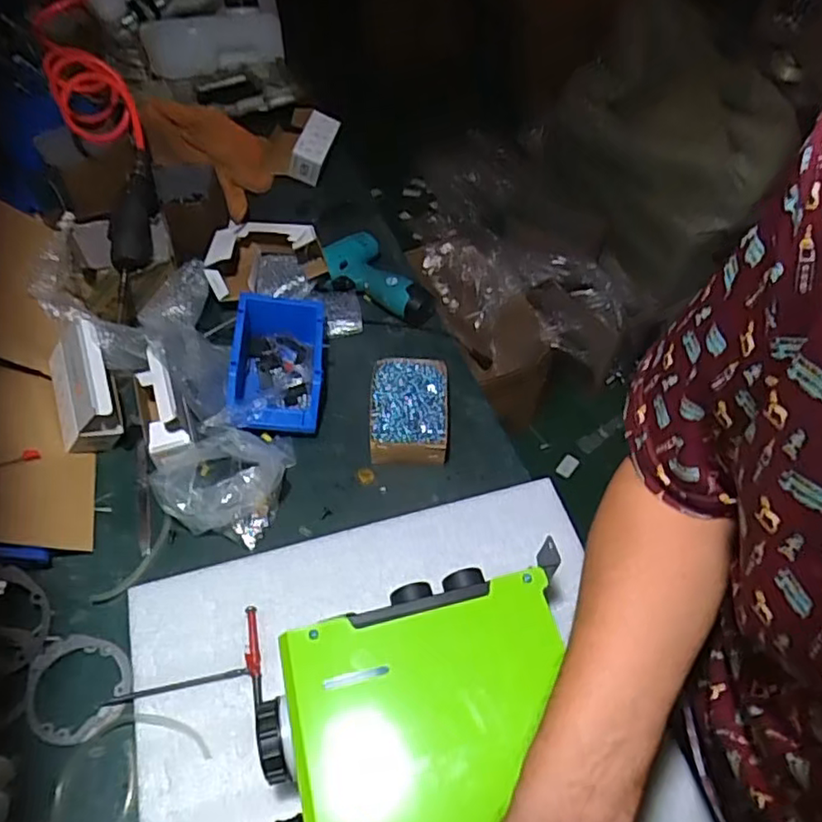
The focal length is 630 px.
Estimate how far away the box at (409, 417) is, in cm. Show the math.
Edges: (409, 357), (409, 462)
True size across the view ≈ 13.7 cm
Size in the image = 462 - 357 = 105 px
Distance from the camera = focal length × true size / size in the image = 630 × 13.7 / 105 = 82.2 cm
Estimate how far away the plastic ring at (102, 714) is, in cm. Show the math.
Edges: (74, 634), (74, 746)
True size across the view ≈ 11.4 cm
Size in the image = 746 - 634 = 112 px
Distance from the camera = focal length × true size / size in the image = 630 × 11.4 / 112 = 64.1 cm
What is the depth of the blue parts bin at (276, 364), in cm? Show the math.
Edges: (277, 297), (277, 433)
True size across the view ≈ 18.0 cm
Size in the image = 433 - 297 = 136 px
Distance from the camera = focal length × true size / size in the image = 630 × 18.0 / 136 = 83.4 cm
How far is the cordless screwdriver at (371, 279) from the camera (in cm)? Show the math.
Edges: (336, 241), (419, 326)
True size across the view ≈ 18.0 cm
Size in the image = √((419 - 336)² + (326 - 241)²) = 119 px
Distance from the camera = focal length × true size / size in the image = 630 × 18.0 / 119 = 95.3 cm
